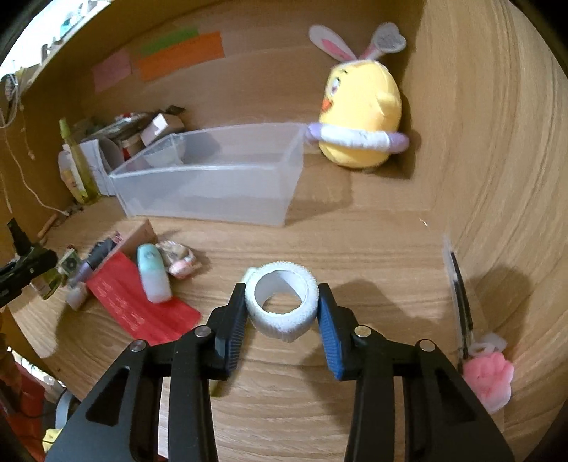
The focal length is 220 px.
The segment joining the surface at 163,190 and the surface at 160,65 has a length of 342 millimetres.
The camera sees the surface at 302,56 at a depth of 302 millimetres.
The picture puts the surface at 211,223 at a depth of 250 millimetres.
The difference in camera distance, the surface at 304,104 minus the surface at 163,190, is 136 millimetres.
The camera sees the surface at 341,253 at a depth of 197 millimetres.
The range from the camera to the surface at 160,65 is 311 millimetres.
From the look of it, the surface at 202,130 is 325 millimetres from the camera.
